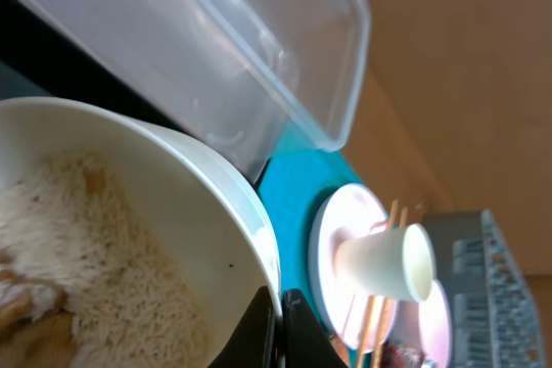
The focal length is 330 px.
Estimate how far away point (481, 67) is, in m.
0.525
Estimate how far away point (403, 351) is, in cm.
37.6
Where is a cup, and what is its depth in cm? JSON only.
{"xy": [384, 261], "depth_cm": 31.5}
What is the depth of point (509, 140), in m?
0.620
